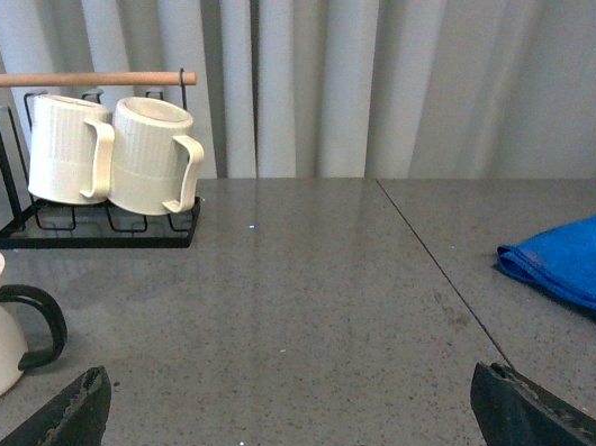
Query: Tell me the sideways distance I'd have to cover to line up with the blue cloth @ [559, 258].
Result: right by 297 millimeters
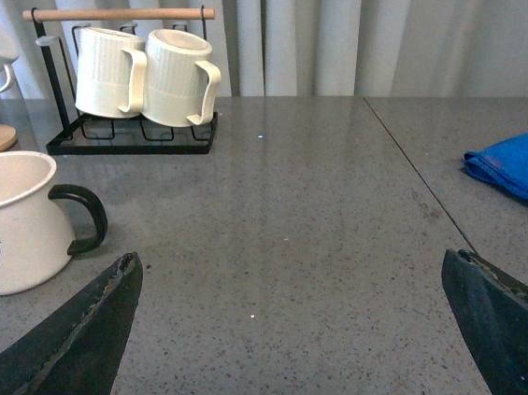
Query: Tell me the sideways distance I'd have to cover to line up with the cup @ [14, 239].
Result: left by 181 millimeters
